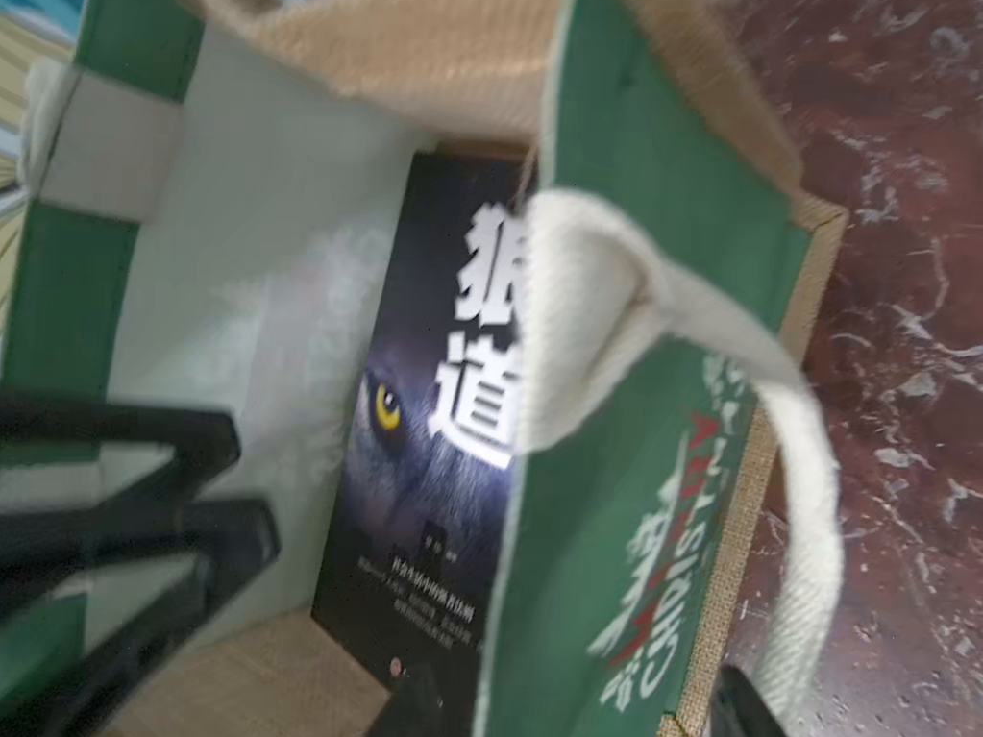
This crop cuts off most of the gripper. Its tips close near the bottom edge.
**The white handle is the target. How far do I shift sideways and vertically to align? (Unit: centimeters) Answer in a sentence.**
You point straight at the white handle after moving 0.7 centimetres to the right and 4.4 centimetres up.

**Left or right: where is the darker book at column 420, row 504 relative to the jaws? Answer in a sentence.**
With the gripper as reference, the darker book at column 420, row 504 sits to the left.

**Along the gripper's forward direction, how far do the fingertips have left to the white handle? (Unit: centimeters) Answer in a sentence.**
In the gripper's forward direction, the gap from the tips to the white handle measures 3.8 centimetres.

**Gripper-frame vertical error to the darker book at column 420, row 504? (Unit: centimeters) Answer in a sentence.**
The up/down offset of the darker book at column 420, row 504 from the tool axis, in the tool frame, is 9.4 centimetres down.

